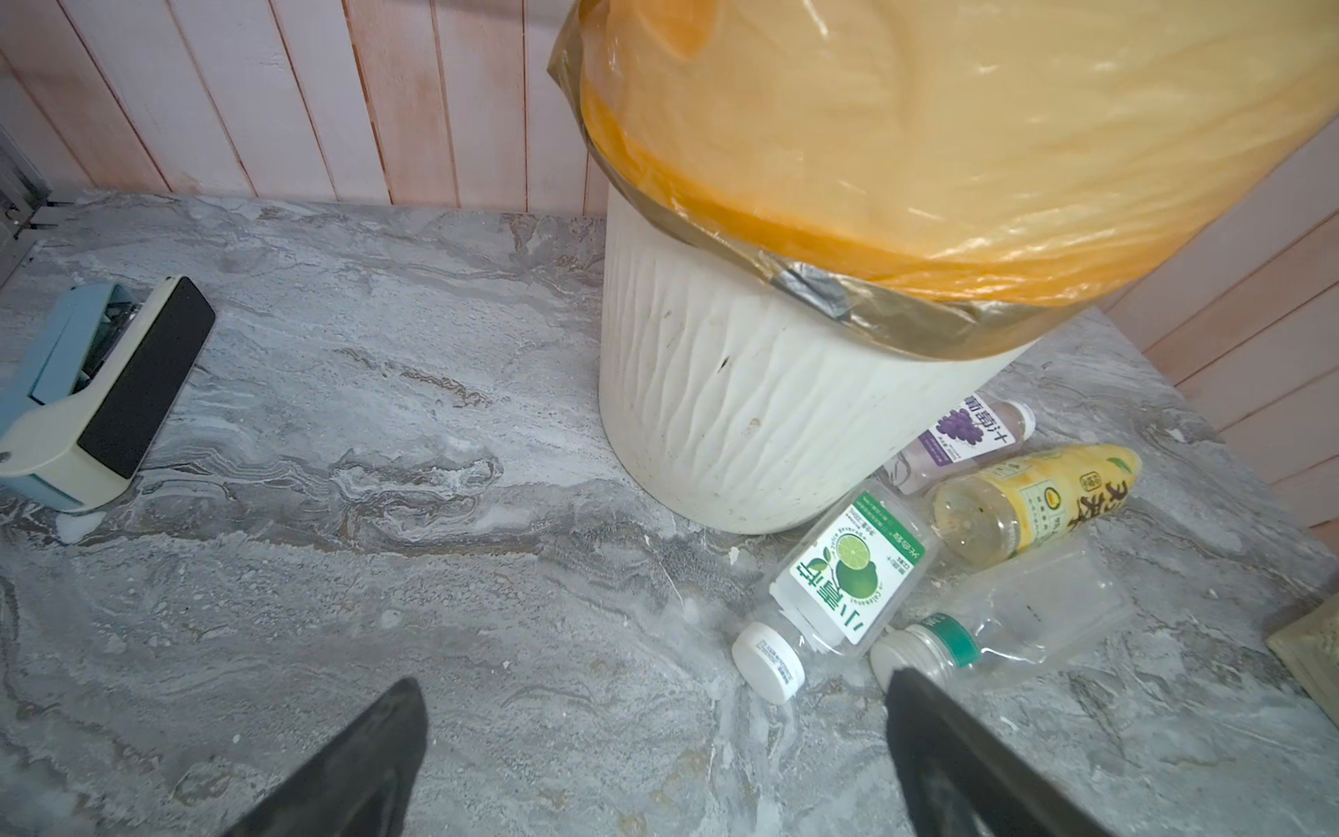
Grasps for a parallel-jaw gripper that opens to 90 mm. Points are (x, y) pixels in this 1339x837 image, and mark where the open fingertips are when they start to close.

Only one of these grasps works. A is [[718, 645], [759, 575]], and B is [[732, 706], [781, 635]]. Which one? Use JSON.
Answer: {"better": "B", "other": "blocked"}

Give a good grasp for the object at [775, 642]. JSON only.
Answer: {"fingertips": [[731, 624], [785, 714]]}

